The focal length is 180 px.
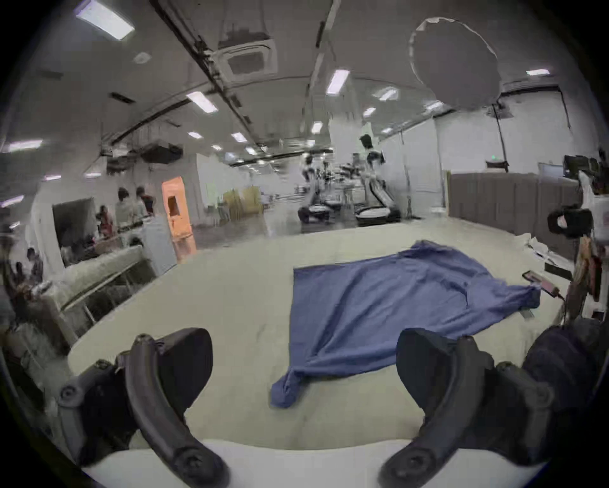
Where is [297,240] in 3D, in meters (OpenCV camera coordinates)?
(-0.043, -0.025, 1.064)

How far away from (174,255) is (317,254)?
2.653m

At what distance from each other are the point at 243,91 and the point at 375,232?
7480mm

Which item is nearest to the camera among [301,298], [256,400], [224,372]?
[256,400]

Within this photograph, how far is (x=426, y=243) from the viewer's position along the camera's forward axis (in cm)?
56.7

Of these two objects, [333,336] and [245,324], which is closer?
[333,336]

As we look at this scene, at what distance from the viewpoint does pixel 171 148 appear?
4.810m

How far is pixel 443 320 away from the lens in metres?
0.286

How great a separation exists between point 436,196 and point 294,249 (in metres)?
2.805

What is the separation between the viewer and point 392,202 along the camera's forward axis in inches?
103.63

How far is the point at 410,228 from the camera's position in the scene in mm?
1012

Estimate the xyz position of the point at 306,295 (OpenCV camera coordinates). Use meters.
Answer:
(0.004, 0.138, 0.477)

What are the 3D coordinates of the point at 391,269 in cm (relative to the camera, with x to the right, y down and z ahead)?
(27.7, 7.8, 53.5)

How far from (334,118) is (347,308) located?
21.660 ft

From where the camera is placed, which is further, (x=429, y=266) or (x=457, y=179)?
(x=457, y=179)

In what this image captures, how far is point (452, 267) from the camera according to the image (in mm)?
455

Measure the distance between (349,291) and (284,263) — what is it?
0.350 metres

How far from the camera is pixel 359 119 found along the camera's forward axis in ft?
16.825

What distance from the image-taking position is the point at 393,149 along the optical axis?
3301mm

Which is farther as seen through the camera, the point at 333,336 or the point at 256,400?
the point at 333,336

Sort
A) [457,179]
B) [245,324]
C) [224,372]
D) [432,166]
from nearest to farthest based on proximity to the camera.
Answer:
[224,372] → [245,324] → [457,179] → [432,166]

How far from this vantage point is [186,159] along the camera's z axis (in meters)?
5.583

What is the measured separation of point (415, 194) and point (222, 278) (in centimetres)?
354.4
